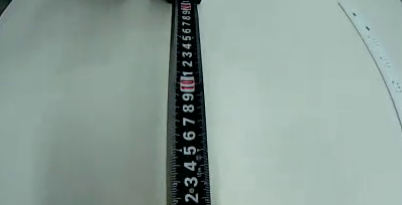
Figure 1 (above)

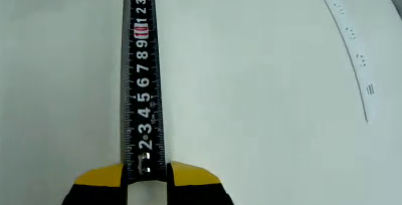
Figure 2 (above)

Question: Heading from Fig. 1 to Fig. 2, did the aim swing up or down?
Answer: down

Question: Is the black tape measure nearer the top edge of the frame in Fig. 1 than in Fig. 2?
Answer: no

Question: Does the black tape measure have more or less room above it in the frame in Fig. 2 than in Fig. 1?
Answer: less

